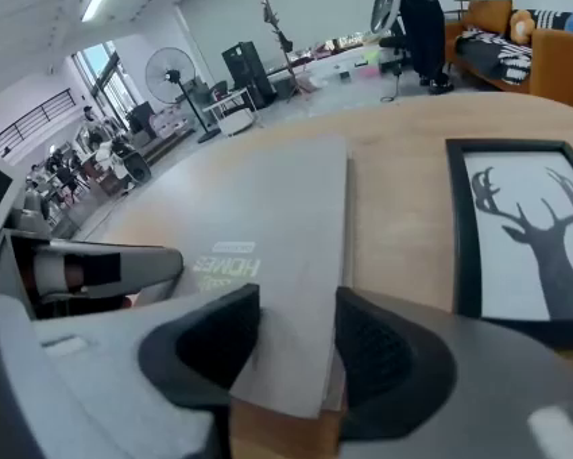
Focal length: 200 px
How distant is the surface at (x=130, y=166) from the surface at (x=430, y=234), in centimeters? Somewhere around 320.0 centimeters.
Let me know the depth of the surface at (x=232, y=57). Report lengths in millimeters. 2259 millimeters from the camera.
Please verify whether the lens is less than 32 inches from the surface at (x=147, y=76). No
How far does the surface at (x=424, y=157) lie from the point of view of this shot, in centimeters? Maybe 19.6 centimeters.
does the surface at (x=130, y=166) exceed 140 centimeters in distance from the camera Yes
